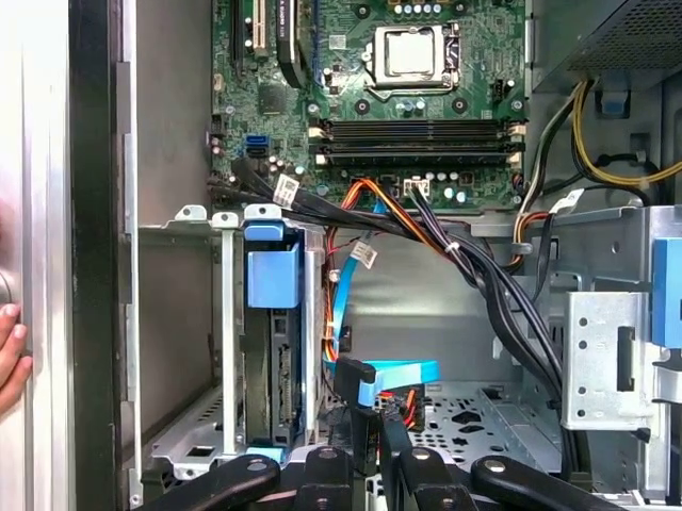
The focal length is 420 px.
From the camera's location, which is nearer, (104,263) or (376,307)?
(104,263)

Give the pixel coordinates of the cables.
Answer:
[469, 272]

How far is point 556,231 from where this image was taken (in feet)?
0.867

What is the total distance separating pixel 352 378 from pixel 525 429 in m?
0.185

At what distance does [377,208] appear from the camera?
291 mm

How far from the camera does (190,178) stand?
0.299 metres

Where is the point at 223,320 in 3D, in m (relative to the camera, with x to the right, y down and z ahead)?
(-0.056, 0.029, 0.200)

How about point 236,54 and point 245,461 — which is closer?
point 245,461

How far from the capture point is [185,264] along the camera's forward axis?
29.8 centimetres

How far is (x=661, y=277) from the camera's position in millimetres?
174

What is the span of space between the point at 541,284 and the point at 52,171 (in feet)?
1.326

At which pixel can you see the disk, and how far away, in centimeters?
(274, 281), 19.5 centimeters

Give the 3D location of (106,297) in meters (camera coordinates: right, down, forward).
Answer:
(-0.102, 0.016, 0.182)

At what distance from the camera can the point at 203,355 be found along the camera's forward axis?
32.3 cm

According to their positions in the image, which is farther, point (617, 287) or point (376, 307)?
point (376, 307)

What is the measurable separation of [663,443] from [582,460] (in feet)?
0.113

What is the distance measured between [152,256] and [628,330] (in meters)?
0.249

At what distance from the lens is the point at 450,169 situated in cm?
32.4

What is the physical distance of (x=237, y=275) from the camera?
0.205 metres

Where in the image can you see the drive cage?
(183, 439)
